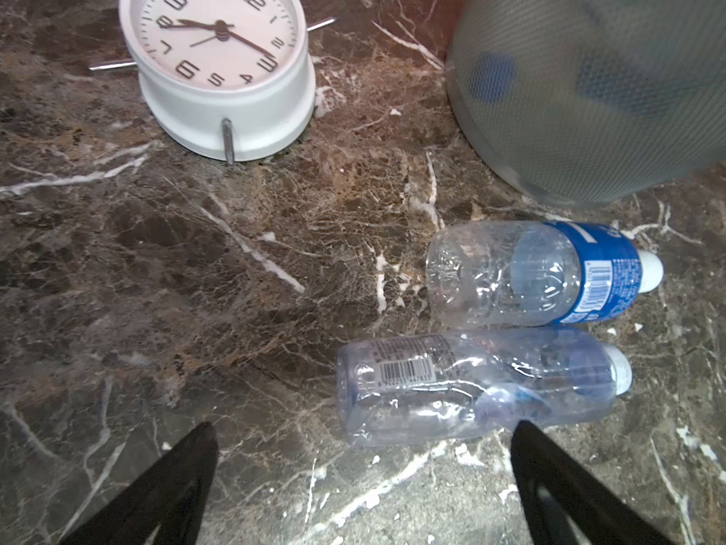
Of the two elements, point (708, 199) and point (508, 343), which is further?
point (708, 199)

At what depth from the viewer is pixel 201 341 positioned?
184 mm

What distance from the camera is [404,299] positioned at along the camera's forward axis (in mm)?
218

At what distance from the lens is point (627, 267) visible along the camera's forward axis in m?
0.184

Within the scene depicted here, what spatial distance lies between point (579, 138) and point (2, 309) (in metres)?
0.351

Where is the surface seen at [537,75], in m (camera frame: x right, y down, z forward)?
(0.109, -0.115, 0.187)

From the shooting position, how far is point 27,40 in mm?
197

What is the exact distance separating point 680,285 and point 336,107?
13.25 inches

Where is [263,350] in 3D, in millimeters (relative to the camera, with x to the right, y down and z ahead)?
(-62, 45, 191)

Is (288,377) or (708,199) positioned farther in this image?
(708,199)

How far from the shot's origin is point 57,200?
0.599 ft

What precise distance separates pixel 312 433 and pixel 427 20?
0.335 meters

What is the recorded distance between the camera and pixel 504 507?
0.666 ft

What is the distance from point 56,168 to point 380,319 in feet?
0.729

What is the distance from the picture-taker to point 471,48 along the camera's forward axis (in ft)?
0.755

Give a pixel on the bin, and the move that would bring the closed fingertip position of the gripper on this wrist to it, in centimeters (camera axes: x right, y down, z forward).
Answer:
[618, 94], offset (14.0, -13.8, 6.8)

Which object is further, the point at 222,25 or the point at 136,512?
the point at 222,25

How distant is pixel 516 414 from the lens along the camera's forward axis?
0.165 metres
